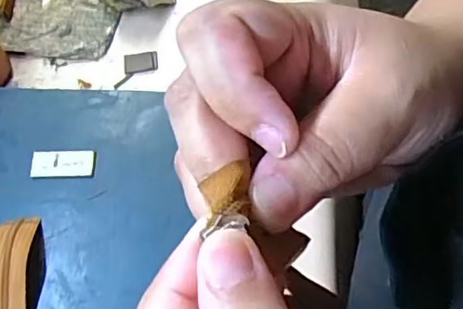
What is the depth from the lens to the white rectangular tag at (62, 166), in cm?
42.7
